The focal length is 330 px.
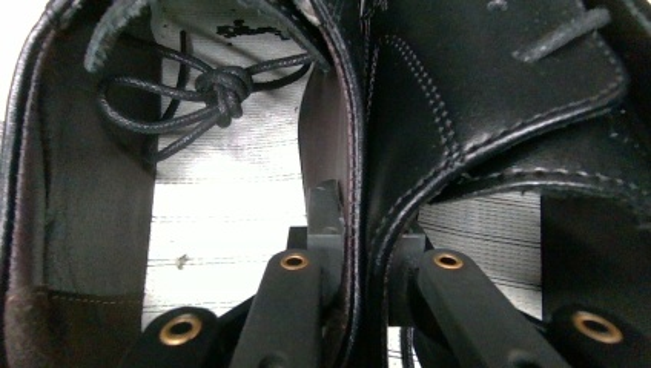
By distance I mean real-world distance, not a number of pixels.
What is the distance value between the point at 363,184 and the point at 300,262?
0.076 ft

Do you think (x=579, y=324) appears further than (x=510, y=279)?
No

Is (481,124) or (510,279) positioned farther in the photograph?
(510,279)

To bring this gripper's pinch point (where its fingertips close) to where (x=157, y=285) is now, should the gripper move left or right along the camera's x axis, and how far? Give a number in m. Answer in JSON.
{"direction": "left", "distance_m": 0.099}

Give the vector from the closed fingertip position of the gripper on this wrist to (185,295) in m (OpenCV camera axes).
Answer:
(-0.084, 0.053, 0.066)

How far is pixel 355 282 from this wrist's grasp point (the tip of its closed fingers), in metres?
0.042

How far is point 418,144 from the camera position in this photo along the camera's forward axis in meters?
0.069

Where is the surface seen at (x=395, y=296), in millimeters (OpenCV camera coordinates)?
(16, 25, 75)

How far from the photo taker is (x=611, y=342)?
0.052m

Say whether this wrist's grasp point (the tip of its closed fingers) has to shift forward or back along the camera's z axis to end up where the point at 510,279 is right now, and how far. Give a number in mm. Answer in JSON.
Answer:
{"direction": "forward", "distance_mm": 80}

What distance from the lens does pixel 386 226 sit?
6.9 centimetres

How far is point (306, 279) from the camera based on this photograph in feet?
0.218

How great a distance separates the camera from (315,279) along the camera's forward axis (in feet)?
0.218

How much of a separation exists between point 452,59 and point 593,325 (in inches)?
2.18

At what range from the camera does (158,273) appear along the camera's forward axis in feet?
0.589

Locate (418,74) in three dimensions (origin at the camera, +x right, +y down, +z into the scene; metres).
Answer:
(0.021, -0.025, 0.075)

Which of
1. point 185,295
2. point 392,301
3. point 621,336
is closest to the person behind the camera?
point 621,336

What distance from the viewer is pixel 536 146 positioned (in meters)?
0.061

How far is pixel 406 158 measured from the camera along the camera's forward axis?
0.230 feet

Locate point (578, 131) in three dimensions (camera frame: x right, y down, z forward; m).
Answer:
(0.046, -0.010, 0.060)

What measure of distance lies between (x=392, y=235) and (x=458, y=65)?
3.8 cm

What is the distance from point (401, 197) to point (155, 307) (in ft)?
0.541

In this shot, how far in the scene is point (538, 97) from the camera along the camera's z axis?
2.37 inches

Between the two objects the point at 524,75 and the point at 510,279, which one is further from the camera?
the point at 510,279

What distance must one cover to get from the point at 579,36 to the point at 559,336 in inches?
2.16

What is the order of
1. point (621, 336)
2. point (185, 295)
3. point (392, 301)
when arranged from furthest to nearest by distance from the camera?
point (185, 295) > point (392, 301) > point (621, 336)
